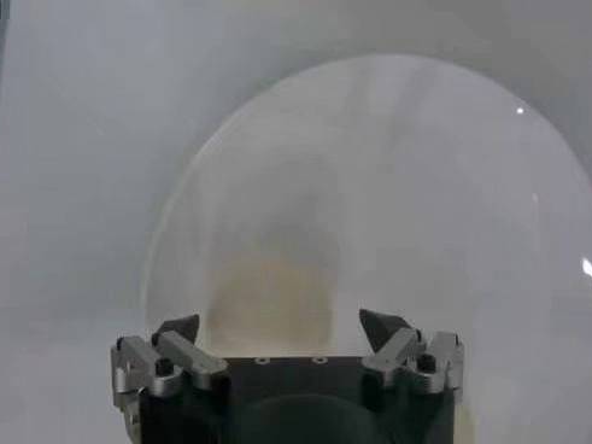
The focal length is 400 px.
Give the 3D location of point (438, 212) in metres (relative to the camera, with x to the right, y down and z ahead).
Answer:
(0.095, -0.006, 0.276)

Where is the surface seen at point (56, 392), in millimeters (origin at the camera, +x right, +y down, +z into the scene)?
(-146, 104, 227)

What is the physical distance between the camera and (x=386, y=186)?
26.7 cm

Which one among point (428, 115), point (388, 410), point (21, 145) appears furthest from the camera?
point (428, 115)

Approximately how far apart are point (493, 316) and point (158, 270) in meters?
0.229

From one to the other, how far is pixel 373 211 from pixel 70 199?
0.190m

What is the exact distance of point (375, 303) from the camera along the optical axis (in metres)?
0.269

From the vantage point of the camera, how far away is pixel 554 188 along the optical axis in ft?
0.920

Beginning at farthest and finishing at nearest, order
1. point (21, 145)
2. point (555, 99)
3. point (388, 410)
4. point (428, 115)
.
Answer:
point (555, 99)
point (428, 115)
point (21, 145)
point (388, 410)

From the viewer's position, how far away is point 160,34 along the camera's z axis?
24.1 cm

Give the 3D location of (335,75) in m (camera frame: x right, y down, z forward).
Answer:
(0.023, -0.087, 0.239)

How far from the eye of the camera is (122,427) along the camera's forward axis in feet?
0.774

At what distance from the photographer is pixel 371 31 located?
0.271m

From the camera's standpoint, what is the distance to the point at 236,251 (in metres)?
0.245

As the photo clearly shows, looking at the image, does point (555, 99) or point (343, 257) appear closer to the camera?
point (343, 257)

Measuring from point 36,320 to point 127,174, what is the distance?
0.103 meters

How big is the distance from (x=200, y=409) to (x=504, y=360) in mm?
238

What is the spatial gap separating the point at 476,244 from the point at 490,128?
77mm

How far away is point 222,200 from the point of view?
23.7 cm

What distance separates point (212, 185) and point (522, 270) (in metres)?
0.222

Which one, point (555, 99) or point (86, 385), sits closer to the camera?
point (86, 385)

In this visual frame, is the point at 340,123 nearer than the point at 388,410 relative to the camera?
No

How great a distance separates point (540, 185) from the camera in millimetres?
281
